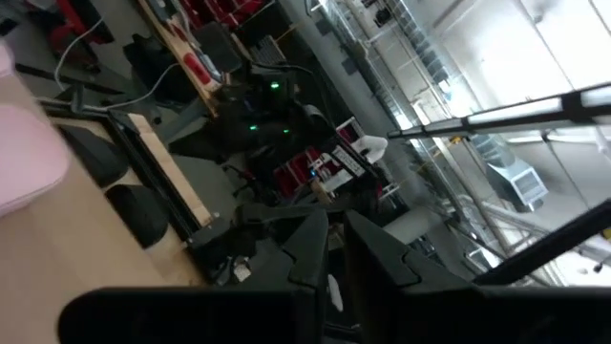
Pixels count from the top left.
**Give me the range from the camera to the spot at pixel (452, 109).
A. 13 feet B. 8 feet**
A.

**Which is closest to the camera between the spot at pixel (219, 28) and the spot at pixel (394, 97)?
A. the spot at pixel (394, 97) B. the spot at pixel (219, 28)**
B.

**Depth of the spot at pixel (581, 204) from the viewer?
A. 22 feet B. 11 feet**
B.

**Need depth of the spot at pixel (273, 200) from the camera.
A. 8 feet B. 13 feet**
B.

